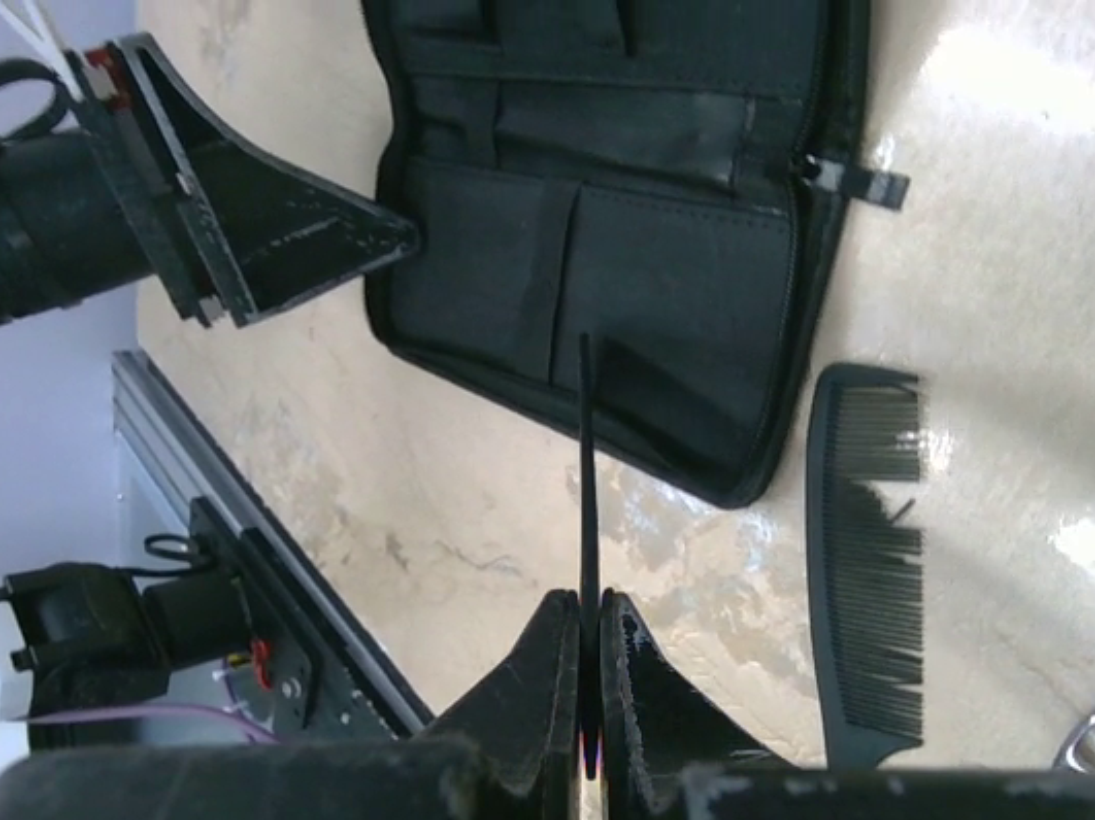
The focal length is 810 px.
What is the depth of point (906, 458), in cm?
22.5
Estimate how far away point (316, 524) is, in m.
0.50
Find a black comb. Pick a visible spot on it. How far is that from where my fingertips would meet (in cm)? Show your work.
Where the fingertips would meet: pixel (592, 605), depth: about 14.9 cm
Black comb: pixel (865, 427), depth: about 23.1 cm
Forward = object depth - fingertip depth = 23.1 - 14.9 = 8.2 cm
Right of the fingertips: about 7.7 cm
Down from the fingertips: about -4.1 cm
Distance = sqrt(forward^2 + right^2 + down^2) = sqrt(8.2^2 + 7.7^2 + (-4.1)^2) = 12.0 cm
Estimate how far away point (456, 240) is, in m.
0.34
